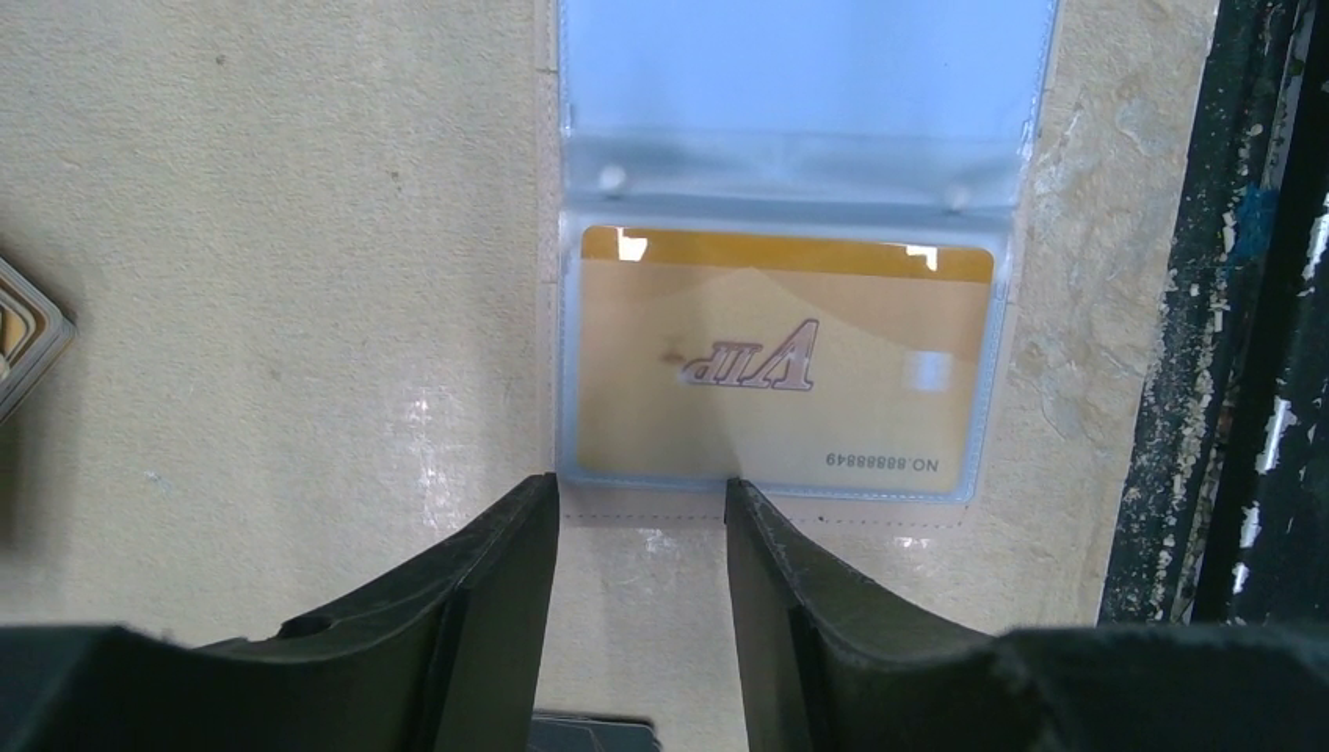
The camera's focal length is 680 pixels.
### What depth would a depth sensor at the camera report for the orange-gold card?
roughly 0.151 meters

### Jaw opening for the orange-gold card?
roughly 0.057 meters

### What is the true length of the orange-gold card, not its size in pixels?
roughly 0.092 meters

